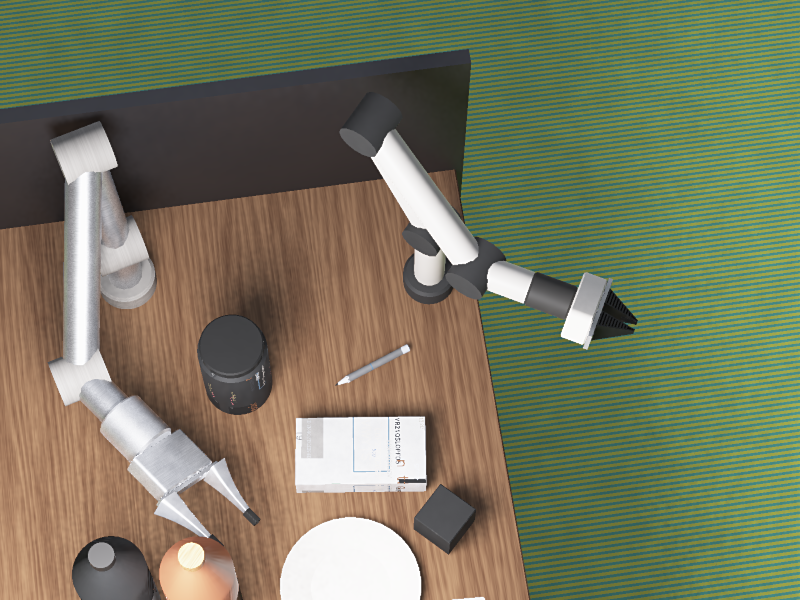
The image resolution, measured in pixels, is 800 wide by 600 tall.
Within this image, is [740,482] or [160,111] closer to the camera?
[160,111]

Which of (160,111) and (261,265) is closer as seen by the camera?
(160,111)

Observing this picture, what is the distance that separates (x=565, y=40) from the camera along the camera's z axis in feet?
12.242

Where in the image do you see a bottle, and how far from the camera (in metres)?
(113, 571), 2.454 metres

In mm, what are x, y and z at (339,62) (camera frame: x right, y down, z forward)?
(-105, -412, 3713)

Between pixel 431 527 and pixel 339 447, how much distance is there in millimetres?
163

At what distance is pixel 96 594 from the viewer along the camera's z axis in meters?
2.475

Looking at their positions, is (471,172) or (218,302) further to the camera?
(471,172)

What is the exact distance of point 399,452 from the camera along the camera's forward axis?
276.4cm

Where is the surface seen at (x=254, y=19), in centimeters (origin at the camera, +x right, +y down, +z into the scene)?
(-25.5, -49.1, 374.3)

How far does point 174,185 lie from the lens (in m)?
2.871

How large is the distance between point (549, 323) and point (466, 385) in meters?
0.719

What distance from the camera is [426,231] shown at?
2690mm

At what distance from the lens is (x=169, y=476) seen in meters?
2.648

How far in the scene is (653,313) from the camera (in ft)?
11.629

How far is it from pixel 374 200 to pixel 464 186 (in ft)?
2.319

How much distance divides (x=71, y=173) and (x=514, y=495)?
110.4cm

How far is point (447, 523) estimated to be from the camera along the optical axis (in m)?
2.712
